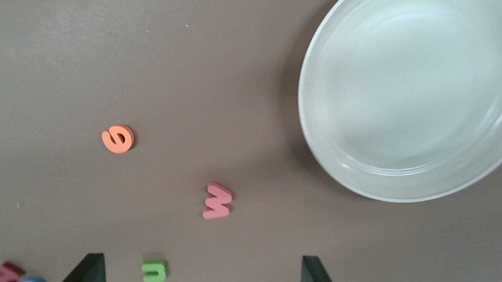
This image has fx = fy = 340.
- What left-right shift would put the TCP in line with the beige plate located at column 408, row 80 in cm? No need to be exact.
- Right by 17 centimeters
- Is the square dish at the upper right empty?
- It's empty, but round, not square.
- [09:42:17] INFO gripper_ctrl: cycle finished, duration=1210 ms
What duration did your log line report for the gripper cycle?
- 1210 ms
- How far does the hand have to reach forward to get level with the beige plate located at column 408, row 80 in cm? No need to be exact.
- Roughly 13 centimeters
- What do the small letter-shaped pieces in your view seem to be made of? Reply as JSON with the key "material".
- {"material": "plastic or foam"}
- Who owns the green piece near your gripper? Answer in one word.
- Unknown
